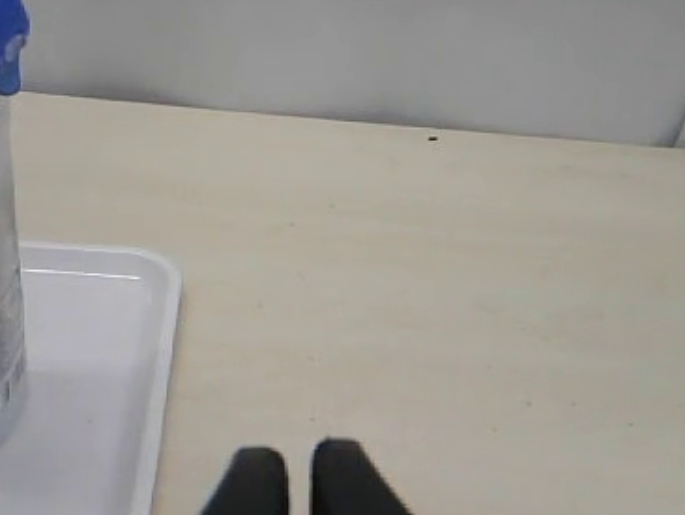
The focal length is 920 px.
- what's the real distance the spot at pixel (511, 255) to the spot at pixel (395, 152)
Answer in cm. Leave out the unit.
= 14.6
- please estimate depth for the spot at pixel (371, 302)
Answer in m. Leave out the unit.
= 0.494
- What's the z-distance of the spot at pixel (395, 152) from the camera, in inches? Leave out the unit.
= 26.3
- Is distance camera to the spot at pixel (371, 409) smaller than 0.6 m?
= Yes.
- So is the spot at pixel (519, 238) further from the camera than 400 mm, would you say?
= Yes.
